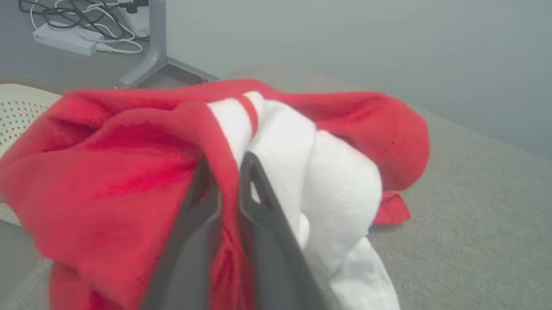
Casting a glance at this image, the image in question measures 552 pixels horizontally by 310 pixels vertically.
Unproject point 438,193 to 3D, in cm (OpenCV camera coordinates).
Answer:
(13.5, 3.2, 29.3)

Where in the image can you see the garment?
(128,175)

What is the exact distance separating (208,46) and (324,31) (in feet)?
0.958

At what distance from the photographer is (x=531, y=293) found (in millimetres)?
244

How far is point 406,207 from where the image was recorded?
27.5cm

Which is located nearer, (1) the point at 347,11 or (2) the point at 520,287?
(2) the point at 520,287

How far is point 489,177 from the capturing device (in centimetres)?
32.5

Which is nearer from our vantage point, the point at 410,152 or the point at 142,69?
the point at 410,152

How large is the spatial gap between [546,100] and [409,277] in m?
0.548

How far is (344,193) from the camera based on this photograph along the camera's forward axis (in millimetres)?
111

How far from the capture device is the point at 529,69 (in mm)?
573

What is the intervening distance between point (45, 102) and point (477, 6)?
792mm

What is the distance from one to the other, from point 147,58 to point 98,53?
24.7cm

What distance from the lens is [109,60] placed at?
0.918m

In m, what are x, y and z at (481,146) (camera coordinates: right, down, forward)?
(0.210, -0.009, 0.360)

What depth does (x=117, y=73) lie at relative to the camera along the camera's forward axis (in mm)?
889

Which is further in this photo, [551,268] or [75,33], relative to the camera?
[75,33]

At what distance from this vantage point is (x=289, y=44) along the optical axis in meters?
0.699
